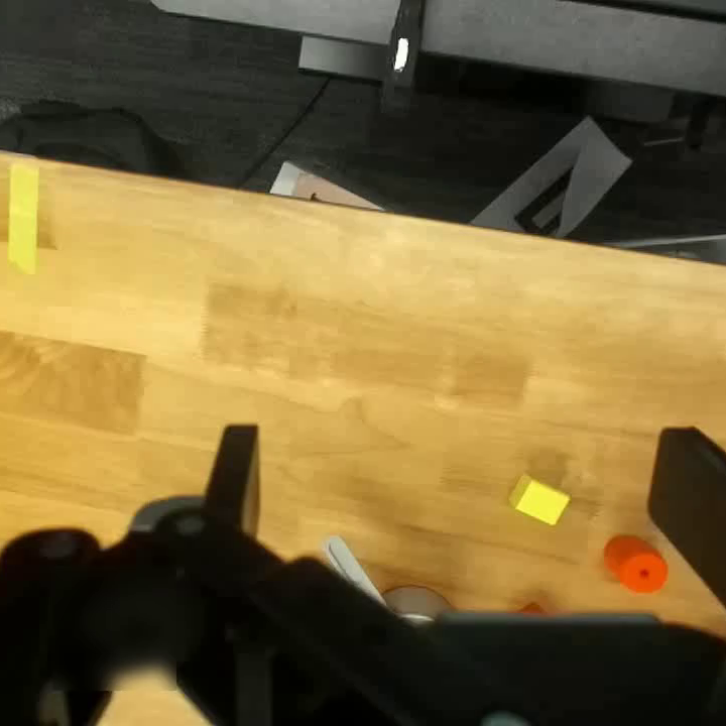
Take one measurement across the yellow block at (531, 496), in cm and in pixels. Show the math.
Actual span ≈ 4.1 cm
Edges: (514, 488), (562, 512)
Span in the image = √((562 - 514)² + (512 - 488)²) = 54 px
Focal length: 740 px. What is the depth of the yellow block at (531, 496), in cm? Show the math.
Distance = focal length × actual span / span in the image = 740 × 4.1 / 54 = 56.2 cm
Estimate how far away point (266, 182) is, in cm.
137.7
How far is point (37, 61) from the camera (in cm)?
138.6
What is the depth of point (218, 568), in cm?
10.4
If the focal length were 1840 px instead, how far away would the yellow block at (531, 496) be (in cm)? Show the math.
Distance = focal length × actual span / span in the image = 1840 × 4.1 / 54 = 139.7 cm
